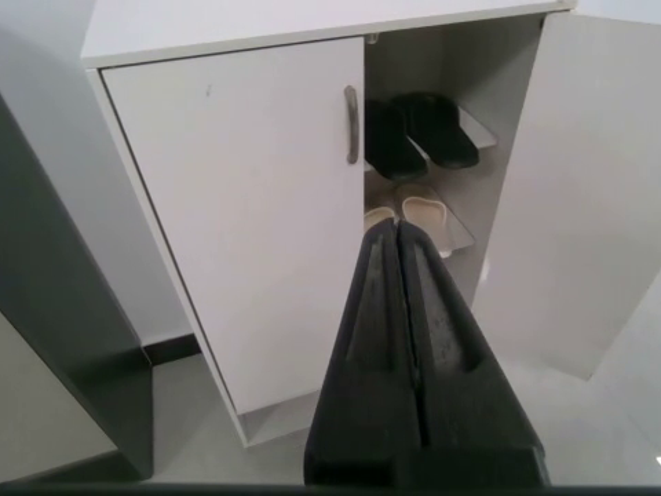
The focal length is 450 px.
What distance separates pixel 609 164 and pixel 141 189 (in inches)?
23.84

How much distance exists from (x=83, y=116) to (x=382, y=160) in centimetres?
46.4

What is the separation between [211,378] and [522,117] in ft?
2.769

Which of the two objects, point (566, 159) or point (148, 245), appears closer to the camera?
point (566, 159)

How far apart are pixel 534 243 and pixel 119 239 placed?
74.5 cm

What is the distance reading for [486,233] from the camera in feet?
2.466

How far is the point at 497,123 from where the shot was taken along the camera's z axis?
649mm

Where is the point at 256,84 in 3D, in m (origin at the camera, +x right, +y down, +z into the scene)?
(-0.076, -0.169, 0.468)

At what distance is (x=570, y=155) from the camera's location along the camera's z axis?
61.0 cm

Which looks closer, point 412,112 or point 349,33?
point 349,33

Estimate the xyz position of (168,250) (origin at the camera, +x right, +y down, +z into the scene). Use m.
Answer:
(-0.198, 0.003, 0.561)

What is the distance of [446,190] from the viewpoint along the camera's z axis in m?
0.855

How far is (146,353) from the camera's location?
41.07 inches

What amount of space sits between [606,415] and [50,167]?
3.796 feet

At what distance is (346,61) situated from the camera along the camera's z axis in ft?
1.569

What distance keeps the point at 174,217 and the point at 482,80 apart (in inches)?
19.06

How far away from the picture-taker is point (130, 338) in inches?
37.91

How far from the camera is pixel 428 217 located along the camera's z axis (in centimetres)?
82.7

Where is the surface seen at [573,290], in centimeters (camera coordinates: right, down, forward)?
(43.2, 7.5, 76.4)

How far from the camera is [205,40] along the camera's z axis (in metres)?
0.432

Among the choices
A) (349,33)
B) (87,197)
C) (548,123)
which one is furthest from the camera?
(87,197)

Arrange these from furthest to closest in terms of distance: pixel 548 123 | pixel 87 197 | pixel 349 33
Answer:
pixel 87 197 > pixel 548 123 > pixel 349 33

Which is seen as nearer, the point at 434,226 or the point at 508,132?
the point at 508,132
